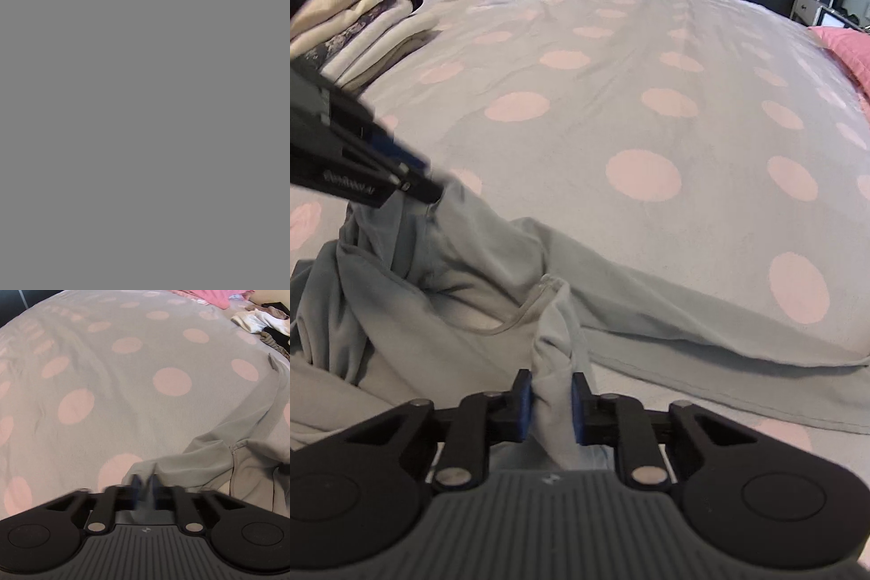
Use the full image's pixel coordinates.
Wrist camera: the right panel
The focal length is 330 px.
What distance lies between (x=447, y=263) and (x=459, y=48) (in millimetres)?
464

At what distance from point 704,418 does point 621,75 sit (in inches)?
17.36

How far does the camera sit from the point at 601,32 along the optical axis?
459 mm

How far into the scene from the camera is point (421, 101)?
350mm

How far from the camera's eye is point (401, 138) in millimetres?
316

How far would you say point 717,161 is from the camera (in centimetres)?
31.2

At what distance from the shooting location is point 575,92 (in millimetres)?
357

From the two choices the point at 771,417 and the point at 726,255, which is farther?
the point at 726,255

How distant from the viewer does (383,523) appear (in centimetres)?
3.7

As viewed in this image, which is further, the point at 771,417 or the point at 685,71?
the point at 685,71

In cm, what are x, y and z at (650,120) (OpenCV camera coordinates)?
(8.2, -19.0, 33.6)

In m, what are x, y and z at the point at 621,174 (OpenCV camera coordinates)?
(0.039, -0.106, 0.293)

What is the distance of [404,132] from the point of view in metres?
0.321

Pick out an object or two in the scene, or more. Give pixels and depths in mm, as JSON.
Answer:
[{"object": "bedspread", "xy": [647, 89], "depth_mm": 367}]

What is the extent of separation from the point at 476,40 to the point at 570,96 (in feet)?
0.928

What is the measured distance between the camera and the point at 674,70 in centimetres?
40.1

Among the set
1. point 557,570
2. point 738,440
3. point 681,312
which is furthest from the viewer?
point 681,312

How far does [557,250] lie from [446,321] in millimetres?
82
